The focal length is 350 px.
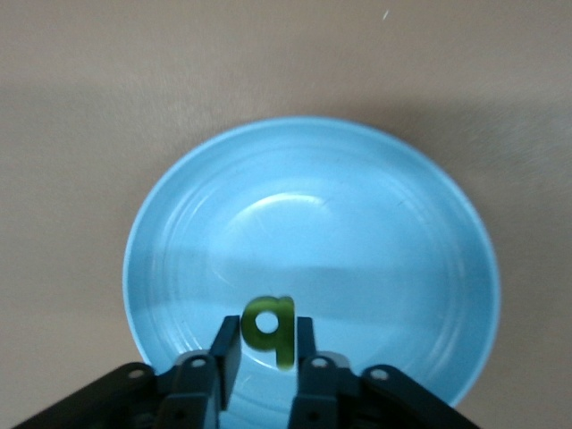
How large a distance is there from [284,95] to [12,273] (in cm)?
21.4

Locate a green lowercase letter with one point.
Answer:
[269,326]

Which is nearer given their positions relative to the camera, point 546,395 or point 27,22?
point 27,22

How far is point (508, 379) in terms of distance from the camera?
21.0 centimetres

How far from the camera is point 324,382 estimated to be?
10.7 cm

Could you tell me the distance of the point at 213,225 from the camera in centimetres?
19.6

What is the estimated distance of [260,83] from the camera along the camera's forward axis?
18.3 centimetres

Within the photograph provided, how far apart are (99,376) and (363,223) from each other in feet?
0.701

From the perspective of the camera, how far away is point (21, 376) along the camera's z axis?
25.1cm

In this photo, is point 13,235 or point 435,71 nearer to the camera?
point 435,71

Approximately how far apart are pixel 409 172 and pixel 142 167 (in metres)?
0.148

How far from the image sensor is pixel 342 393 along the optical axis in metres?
0.108

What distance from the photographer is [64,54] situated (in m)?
0.190

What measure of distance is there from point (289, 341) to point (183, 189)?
9.5cm

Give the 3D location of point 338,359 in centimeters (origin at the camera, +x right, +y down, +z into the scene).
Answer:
(1.9, 5.5, 13.3)

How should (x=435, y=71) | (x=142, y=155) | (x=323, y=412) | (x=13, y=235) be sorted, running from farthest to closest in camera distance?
(x=13, y=235)
(x=142, y=155)
(x=435, y=71)
(x=323, y=412)

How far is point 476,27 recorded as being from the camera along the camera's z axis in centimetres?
16.6

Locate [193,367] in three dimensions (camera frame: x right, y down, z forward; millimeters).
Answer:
(-32, 50, 115)
